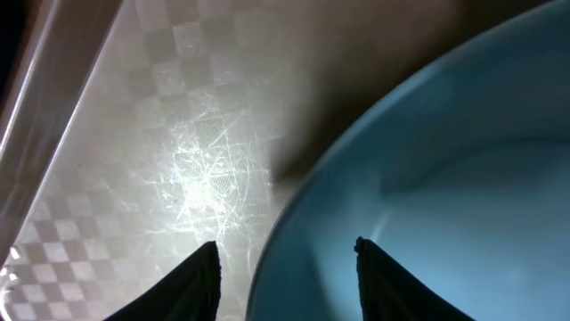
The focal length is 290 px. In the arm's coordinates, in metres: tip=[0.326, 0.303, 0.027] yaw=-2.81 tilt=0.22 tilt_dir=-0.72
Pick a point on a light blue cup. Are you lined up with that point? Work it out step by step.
Light blue cup: at (440, 181)
Spot straight below the gripper: (290, 220)
Gap right in the image ≈ 0.053 m
Gap up in the image ≈ 0.026 m
Image right, in the arm's axes = (cos(yaw), sin(yaw)) = (cos(-2.81), sin(-2.81)) = (-0.946, -0.326)
Image up, in the arm's axes = (-sin(yaw), cos(yaw)) = (0.326, -0.946)
Move = gap right × image right + gap up × image up = 0.053 × (-0.946, -0.326) + 0.026 × (0.326, -0.946) = (-0.042, -0.042) m
Goal = tip + move = (0.326, 0.303) + (-0.042, -0.042) = (0.284, 0.261) m
Distance to move = √((-0.042)² + (-0.042)²) = 0.059 m
Lined up (within 0.02 m)? 0.059 ≥ 0.02, so no
